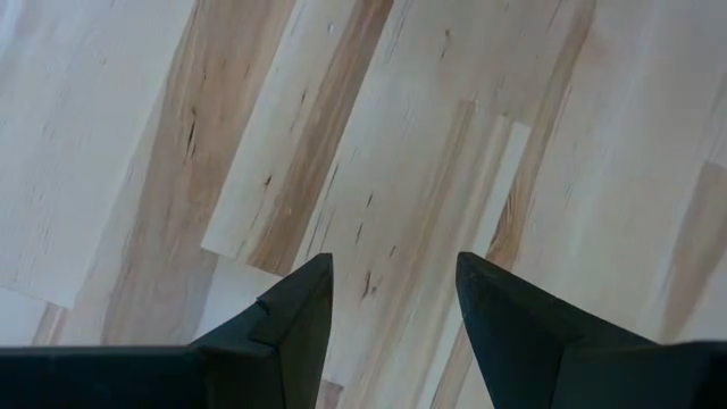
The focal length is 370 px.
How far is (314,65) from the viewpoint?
0.578ft

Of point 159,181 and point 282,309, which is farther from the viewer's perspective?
point 159,181

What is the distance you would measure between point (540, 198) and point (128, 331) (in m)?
0.209

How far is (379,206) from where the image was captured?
17.9 centimetres

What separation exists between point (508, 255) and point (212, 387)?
16.9cm

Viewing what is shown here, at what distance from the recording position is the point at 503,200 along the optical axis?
18.3cm

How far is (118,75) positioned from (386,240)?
0.147 meters

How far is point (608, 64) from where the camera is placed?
7.38 inches

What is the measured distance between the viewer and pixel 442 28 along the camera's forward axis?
0.594 ft

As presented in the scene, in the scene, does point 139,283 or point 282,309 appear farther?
point 139,283

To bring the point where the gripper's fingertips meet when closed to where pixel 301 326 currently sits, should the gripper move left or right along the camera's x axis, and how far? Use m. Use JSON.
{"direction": "left", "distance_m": 0.022}

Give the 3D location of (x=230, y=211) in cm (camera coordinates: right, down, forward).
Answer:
(-6.4, 0.2, 17.3)

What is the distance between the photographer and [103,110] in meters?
0.169

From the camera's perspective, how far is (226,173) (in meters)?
0.173

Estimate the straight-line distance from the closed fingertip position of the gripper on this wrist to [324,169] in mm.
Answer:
83

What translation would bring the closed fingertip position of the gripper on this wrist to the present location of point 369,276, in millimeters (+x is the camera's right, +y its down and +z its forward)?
(-8, 14, 69)

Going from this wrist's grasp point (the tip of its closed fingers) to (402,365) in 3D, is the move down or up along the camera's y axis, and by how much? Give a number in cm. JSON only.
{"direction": "down", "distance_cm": 5.8}

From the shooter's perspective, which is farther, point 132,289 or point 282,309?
point 132,289

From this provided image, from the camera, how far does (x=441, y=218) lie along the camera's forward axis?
0.181 m

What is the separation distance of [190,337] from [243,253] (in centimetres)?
4.7

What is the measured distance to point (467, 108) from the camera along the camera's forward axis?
182 millimetres

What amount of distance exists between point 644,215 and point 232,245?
0.684 ft

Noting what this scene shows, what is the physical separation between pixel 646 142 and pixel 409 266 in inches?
5.49

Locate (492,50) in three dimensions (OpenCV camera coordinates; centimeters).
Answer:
(6.3, -7.9, 18.3)

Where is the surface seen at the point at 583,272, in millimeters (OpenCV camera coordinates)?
(111, 33, 186)
